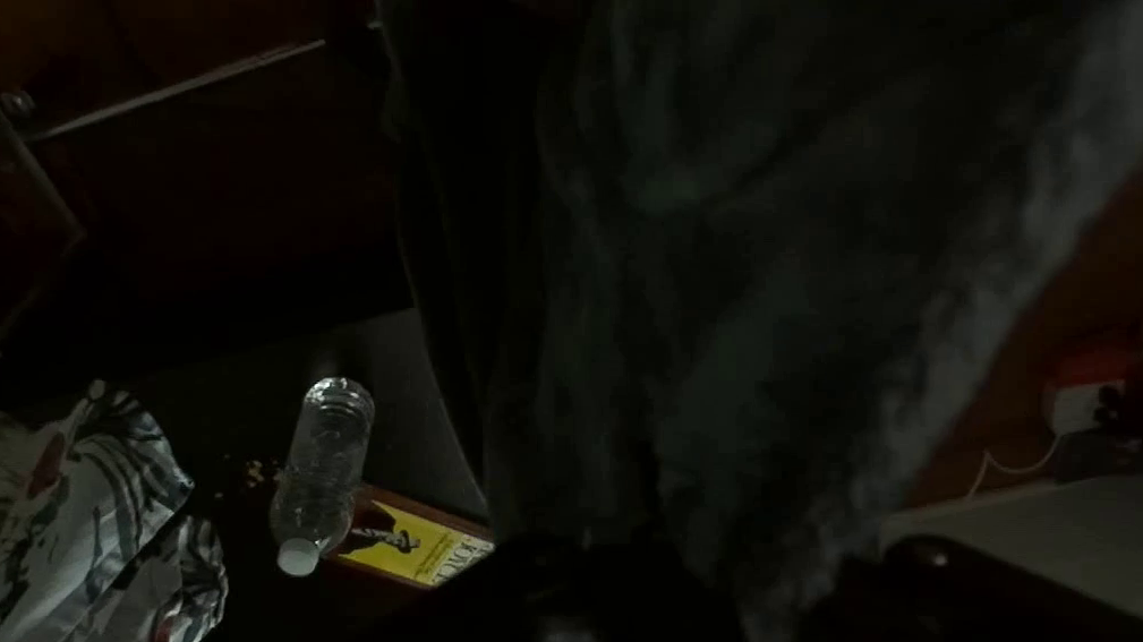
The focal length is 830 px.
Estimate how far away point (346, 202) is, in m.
1.115
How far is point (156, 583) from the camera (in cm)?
54.2
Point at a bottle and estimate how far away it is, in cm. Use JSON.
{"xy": [309, 516], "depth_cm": 64.5}
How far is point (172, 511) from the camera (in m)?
0.565
